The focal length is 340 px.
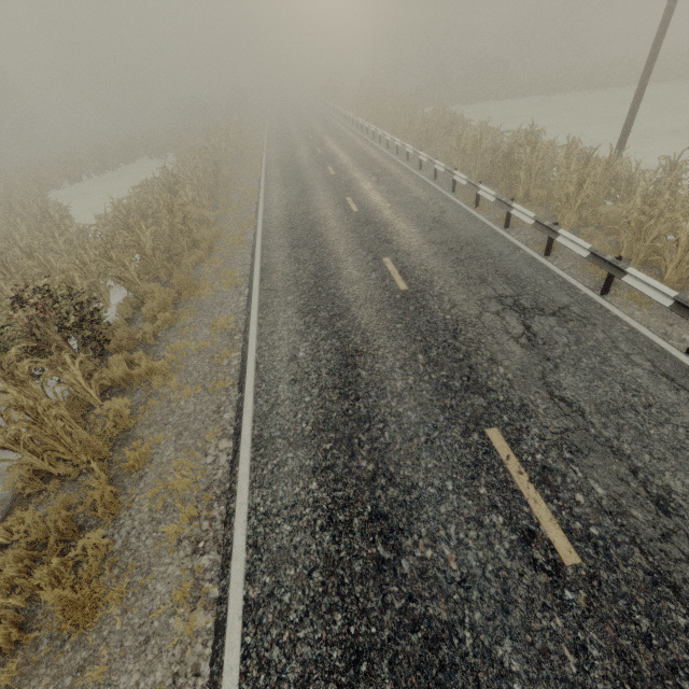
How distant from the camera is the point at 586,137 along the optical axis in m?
20.6

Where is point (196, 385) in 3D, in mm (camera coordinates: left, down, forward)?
(2902, 813, 6754)

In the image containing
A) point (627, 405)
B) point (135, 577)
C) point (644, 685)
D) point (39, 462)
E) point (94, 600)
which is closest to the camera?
point (644, 685)

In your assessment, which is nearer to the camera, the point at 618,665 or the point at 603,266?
the point at 618,665

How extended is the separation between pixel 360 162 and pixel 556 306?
15.0 metres

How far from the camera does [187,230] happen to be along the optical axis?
1193cm

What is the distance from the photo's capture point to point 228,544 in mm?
4363

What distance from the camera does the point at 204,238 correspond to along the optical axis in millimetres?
13297

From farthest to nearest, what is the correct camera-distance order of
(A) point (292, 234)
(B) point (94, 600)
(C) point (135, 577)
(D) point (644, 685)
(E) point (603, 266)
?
(A) point (292, 234)
(E) point (603, 266)
(C) point (135, 577)
(B) point (94, 600)
(D) point (644, 685)

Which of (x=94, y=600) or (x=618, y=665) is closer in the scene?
(x=618, y=665)

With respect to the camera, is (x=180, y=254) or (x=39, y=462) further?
(x=180, y=254)

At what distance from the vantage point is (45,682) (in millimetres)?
3635

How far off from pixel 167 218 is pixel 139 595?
10522 mm

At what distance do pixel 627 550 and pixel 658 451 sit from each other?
5.06 feet

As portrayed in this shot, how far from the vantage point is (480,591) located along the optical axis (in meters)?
3.53

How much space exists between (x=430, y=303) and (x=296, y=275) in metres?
3.87

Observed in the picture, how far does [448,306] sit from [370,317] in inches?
65.9

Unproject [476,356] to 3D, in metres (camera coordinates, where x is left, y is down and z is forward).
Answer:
(-2.34, 0.22, 6.11)

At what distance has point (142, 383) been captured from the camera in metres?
6.91
